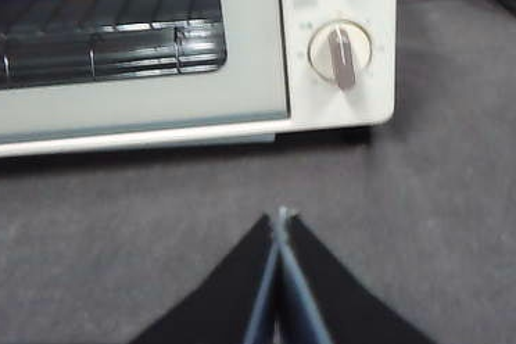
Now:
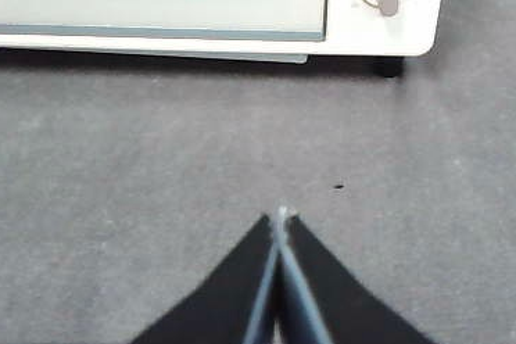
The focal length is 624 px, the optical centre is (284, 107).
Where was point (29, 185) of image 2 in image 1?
[9, 296]
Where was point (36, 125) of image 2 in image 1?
[13, 233]
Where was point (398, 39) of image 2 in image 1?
[359, 109]
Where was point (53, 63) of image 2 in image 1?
[27, 167]
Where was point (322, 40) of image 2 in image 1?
[287, 118]
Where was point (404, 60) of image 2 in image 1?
[369, 127]
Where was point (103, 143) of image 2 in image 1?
[81, 244]
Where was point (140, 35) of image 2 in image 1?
[111, 132]
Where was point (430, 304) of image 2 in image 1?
out of view
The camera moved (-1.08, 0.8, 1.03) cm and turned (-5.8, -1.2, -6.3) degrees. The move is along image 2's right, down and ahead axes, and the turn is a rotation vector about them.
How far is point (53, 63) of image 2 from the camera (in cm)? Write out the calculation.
Same point in image 1: (27, 167)
Lens distortion: small
Corrected for the turn = (27, 167) rotated by (5.8, 1.2, 6.3) degrees = (41, 76)
Disparity in y = 76 - 63 = 13 px
Pixels from centre = 76 - 107 = -31 px
Depth = (focal length * move down - pixels from centre * move ahead) / disparity = (624 * 0.8 - (-31) * 1.03) / 13 = (499.2 - (-31.93)) / 13 = 531.13 / 13 = 40.9 cm
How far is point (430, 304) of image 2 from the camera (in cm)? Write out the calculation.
Same point in image 1: out of view, so can't triangulate
Estimated depth ~ 25.9 cm
